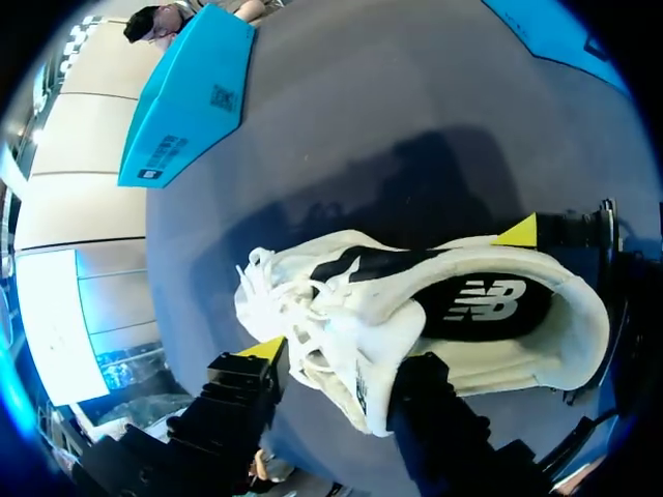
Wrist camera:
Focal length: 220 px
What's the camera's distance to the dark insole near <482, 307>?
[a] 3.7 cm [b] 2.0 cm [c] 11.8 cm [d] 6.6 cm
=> c
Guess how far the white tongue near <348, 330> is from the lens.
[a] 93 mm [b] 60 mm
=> a
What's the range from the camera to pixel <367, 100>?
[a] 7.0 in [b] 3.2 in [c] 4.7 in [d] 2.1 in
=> a
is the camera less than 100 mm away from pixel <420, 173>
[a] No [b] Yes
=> a
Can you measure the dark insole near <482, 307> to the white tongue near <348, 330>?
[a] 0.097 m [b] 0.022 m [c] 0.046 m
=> a
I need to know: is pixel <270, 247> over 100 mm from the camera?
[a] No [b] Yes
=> b
